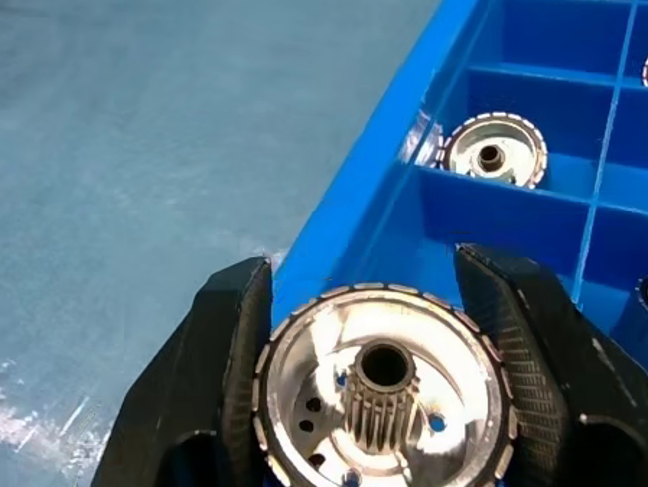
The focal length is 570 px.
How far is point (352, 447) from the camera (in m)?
0.078
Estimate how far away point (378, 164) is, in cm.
15.5
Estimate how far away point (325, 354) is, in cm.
8.8
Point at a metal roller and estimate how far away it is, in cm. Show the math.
Pixel: (387, 422)
Endpoints: (253, 408), (513, 408)
Apparent span = 513 - 253 = 260 px
Real span ≈ 3.6 cm
Depth = focal length × real span / apparent span = 570 × 3.6 / 260 = 7.9 cm
